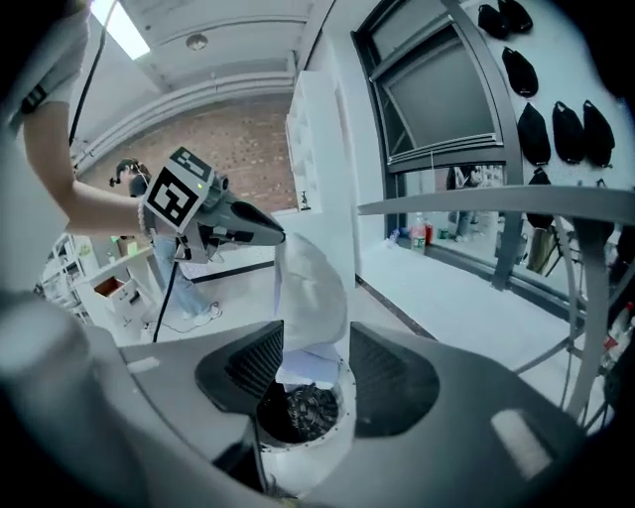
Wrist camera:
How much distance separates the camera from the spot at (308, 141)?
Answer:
~40in
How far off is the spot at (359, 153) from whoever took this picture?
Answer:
~40in
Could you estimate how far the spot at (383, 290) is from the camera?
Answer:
~41in
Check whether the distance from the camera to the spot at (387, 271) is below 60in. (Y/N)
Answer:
Y
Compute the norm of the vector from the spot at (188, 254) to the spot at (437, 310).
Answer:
~38in
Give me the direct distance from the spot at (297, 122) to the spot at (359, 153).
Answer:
~28in
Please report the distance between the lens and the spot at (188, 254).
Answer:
~7in
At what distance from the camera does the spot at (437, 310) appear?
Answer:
~24in
